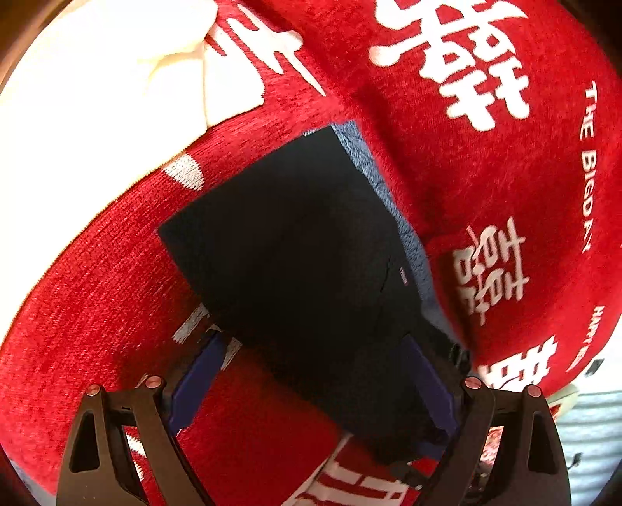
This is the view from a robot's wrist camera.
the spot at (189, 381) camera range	7.1 centimeters
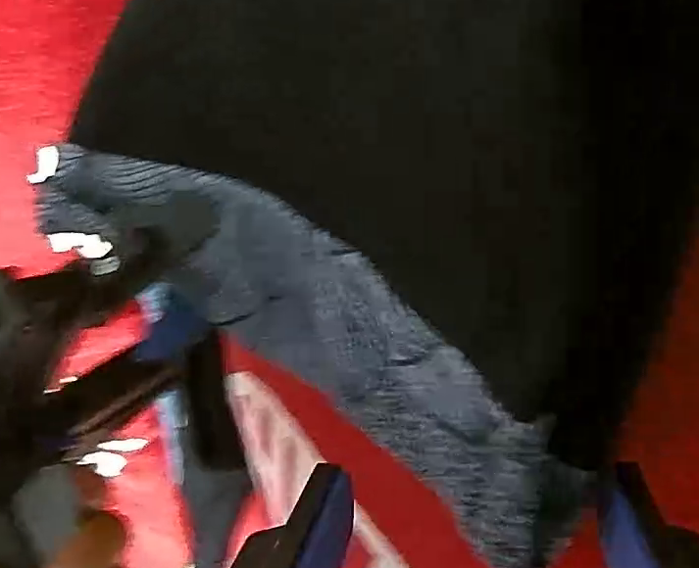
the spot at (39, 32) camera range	42.9 centimeters
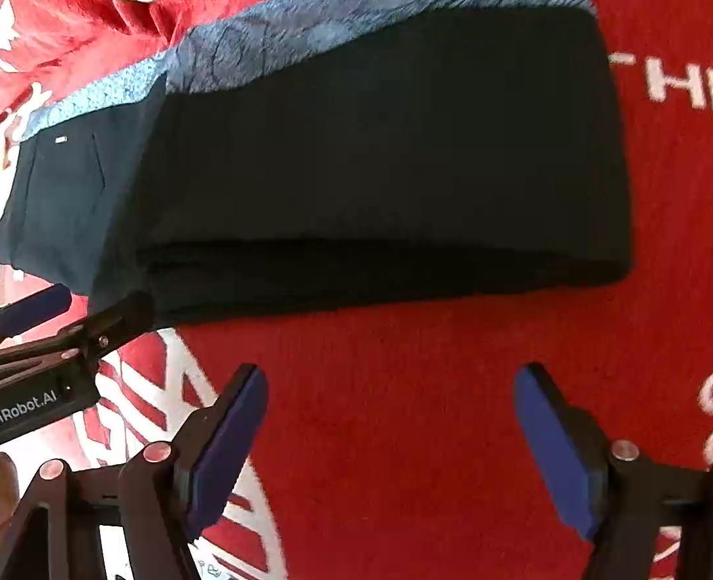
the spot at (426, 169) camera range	13.8 centimeters
